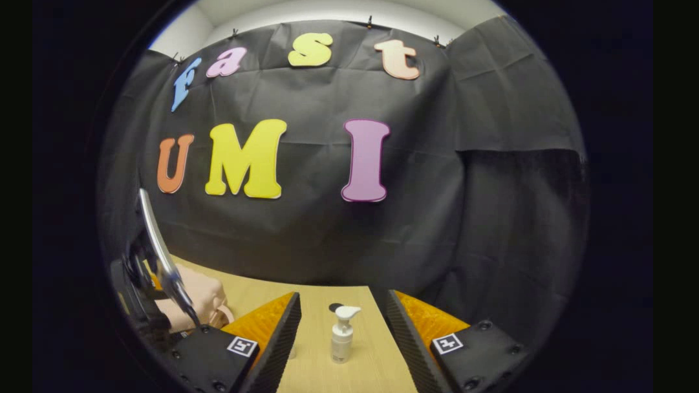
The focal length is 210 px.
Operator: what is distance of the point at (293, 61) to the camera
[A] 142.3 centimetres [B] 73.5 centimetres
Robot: B
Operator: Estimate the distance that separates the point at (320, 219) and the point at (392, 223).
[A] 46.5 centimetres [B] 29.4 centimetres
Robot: B
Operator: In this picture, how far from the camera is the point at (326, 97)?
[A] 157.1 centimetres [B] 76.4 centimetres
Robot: B
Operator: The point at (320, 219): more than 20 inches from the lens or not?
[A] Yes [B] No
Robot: A
